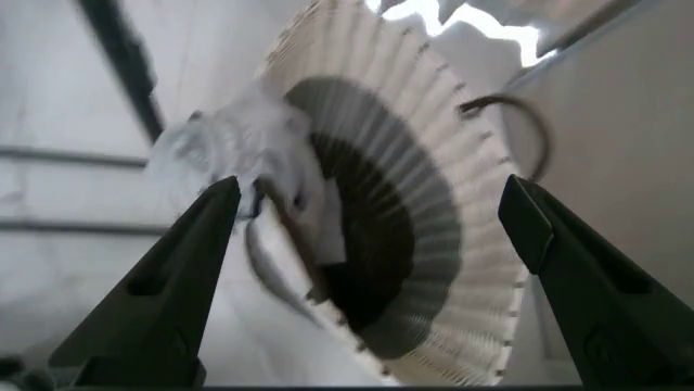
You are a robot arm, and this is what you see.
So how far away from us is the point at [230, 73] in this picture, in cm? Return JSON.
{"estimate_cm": 86.5}

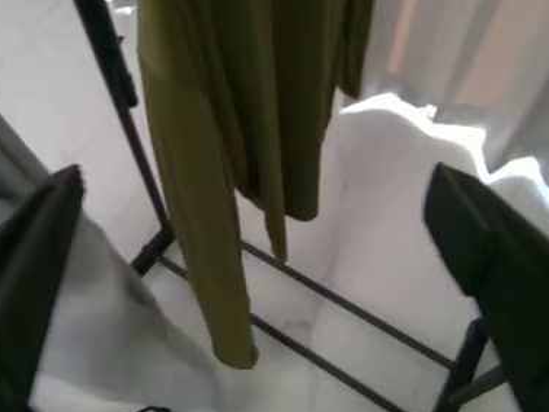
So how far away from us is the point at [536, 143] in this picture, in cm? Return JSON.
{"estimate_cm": 122.7}

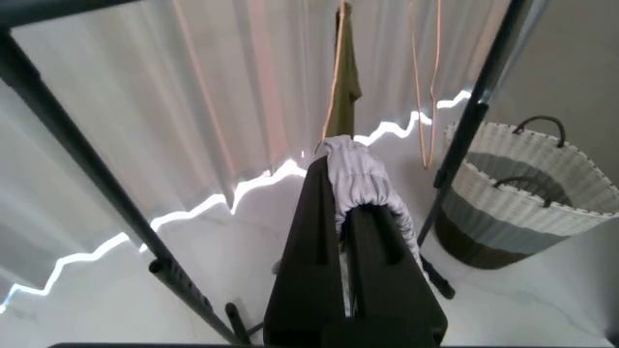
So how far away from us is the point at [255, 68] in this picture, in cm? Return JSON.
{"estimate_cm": 114.1}

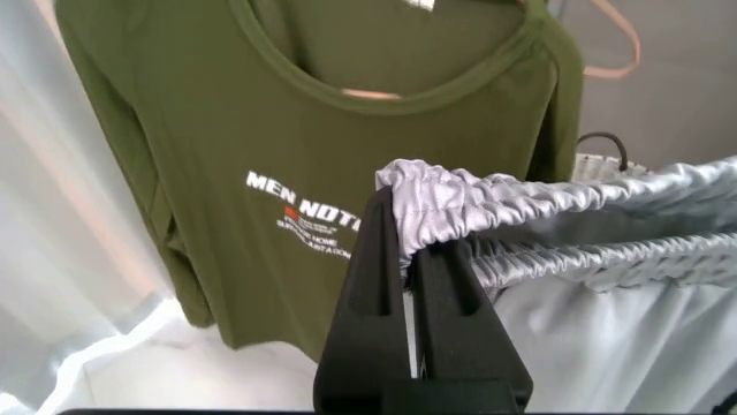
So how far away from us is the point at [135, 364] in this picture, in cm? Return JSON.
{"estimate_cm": 107.9}

